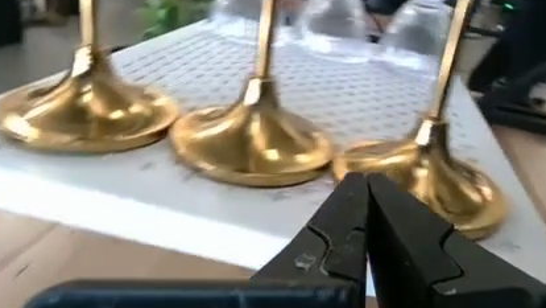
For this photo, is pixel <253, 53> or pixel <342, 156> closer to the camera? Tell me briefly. Pixel <342, 156>.
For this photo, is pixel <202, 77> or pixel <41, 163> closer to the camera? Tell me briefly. Pixel <41, 163>.
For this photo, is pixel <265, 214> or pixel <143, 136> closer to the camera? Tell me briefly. Pixel <265, 214>.
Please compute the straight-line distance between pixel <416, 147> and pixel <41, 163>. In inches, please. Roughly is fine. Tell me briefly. Close to 5 inches.
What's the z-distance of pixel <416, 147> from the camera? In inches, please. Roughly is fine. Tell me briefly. 6 inches from the camera.
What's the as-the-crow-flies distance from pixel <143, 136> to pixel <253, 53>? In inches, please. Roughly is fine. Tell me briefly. Estimated: 5 inches.
